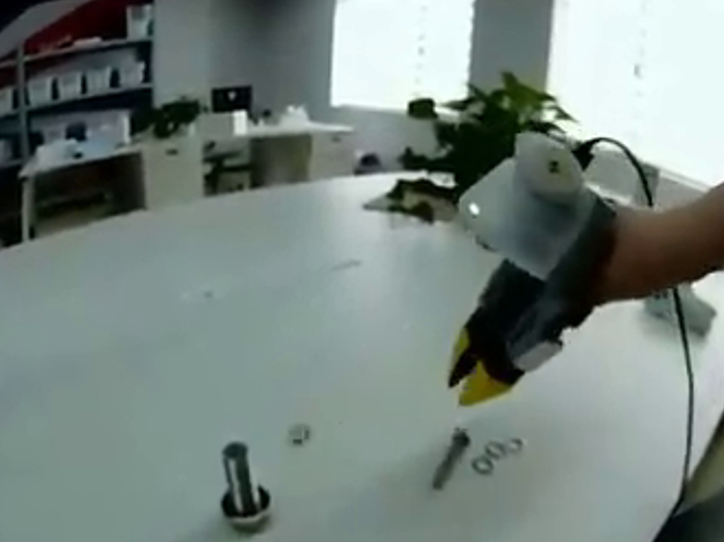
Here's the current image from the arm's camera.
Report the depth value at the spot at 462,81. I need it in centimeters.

Roughly 321.2 cm.

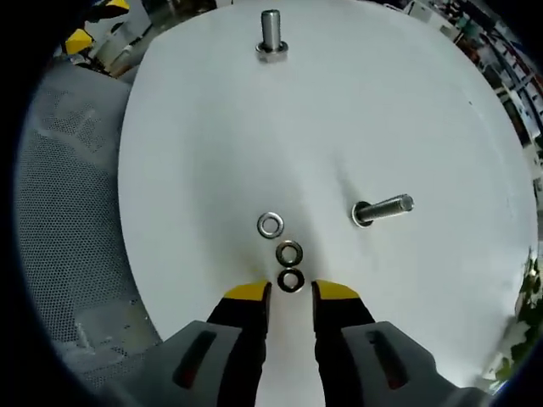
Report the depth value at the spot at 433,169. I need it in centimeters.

Roughly 13.6 cm.

